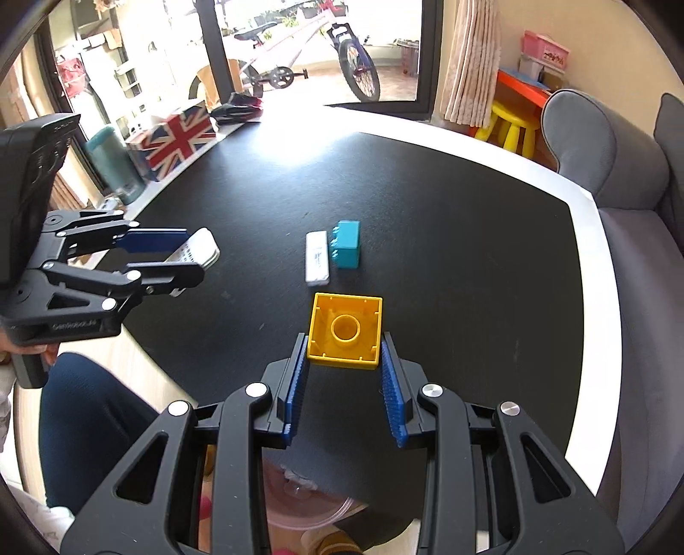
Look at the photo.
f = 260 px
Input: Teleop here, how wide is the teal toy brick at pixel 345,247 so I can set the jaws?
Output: The teal toy brick at pixel 345,247 measures 2.6cm across.
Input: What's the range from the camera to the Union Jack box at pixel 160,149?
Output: The depth of the Union Jack box at pixel 160,149 is 35.4cm.
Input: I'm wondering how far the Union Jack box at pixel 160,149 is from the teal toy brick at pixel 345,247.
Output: Measured point to point, the teal toy brick at pixel 345,247 and the Union Jack box at pixel 160,149 are 41.4cm apart.
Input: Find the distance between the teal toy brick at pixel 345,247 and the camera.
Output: The teal toy brick at pixel 345,247 sits 22.6cm from the camera.
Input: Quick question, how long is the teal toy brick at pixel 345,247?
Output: Measured end to end, the teal toy brick at pixel 345,247 is approximately 4.4cm.
